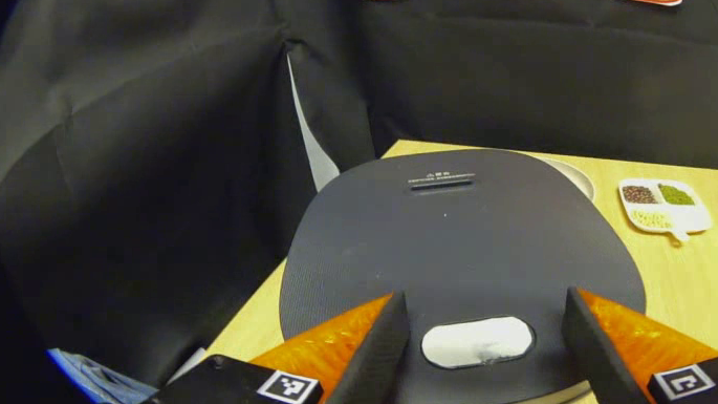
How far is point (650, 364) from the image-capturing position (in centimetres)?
6.3

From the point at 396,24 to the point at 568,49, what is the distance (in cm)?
39.4

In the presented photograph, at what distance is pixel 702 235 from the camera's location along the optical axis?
0.994 ft

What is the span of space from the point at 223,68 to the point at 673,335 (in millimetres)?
920

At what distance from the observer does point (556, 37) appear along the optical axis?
1.578ft

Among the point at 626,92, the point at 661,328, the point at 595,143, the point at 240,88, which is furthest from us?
the point at 240,88

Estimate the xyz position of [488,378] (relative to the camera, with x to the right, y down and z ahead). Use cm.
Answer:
(4.9, 9.3, 12.5)

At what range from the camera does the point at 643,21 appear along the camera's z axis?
1.156 ft

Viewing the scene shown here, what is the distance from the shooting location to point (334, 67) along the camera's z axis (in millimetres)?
896

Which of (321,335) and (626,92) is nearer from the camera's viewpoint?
(321,335)

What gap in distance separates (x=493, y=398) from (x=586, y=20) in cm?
66.8

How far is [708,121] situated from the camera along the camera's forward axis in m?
0.38

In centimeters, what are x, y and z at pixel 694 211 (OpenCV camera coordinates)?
(52.0, 4.2, 33.5)

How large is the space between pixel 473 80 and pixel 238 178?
0.67 m

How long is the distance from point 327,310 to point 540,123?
0.65 m

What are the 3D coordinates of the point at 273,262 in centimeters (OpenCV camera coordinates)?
(-30.0, 23.2, 109.7)

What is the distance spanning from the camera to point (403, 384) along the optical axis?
0.14m

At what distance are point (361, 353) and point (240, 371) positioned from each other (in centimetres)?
4.5

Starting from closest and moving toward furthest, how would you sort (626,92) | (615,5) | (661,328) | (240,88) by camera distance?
(661,328), (615,5), (626,92), (240,88)

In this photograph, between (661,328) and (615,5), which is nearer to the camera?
(661,328)

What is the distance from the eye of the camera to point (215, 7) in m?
0.67

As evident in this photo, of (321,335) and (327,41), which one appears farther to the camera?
(327,41)

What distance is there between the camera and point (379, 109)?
2.914 feet
